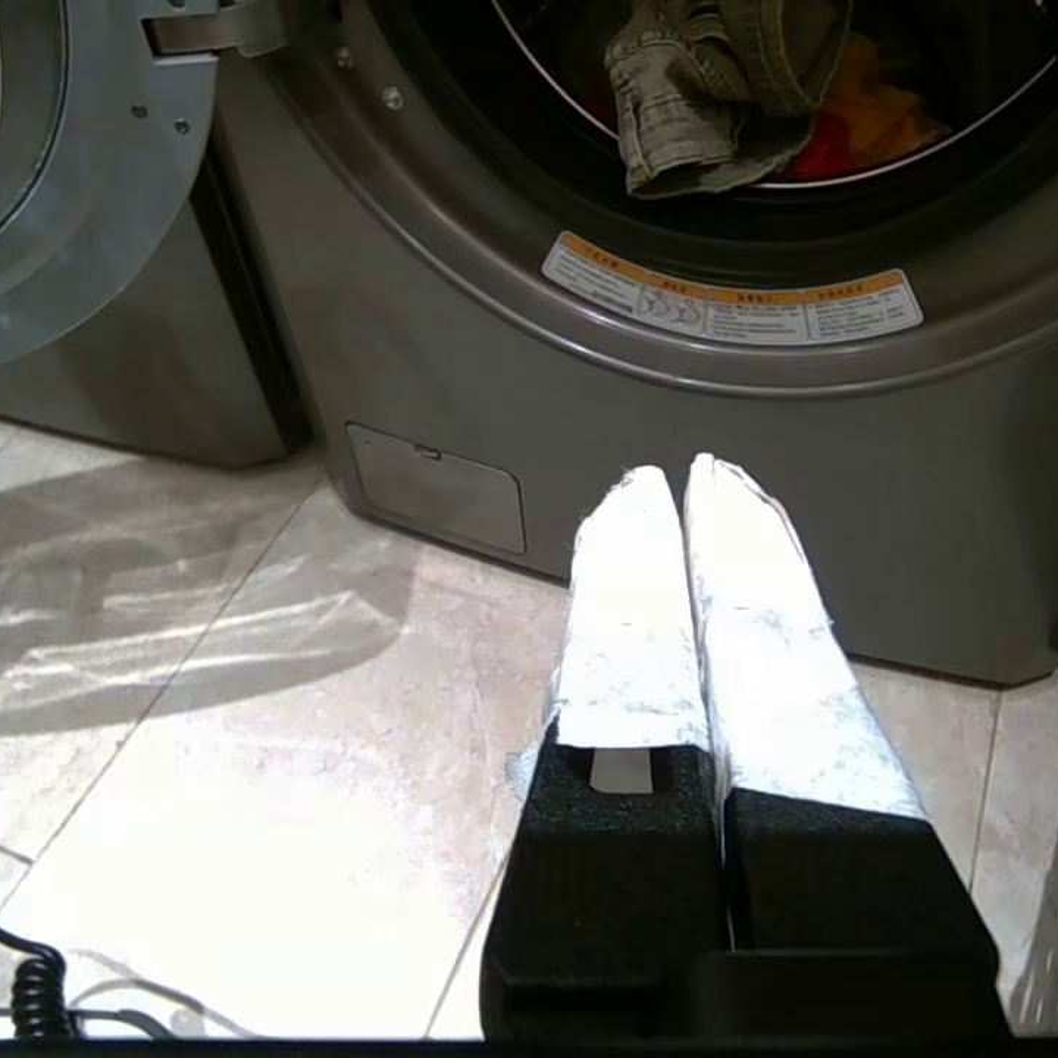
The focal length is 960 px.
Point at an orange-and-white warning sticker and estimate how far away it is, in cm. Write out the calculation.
Location: (854, 310)
Edge pixels: (546, 275), (921, 318)
Apparent span = sqrt((921 - 546)^2 + (318 - 275)^2) = 377 px
Real span ≈ 23.8 cm
Distance from the camera = focal length * real span / apparent span = 960 * 23.8 / 377 = 60.6 cm
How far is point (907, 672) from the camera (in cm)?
81.4
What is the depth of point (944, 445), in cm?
60.5
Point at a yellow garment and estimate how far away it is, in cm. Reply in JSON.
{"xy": [886, 119], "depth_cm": 69.8}
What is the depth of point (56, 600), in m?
0.859
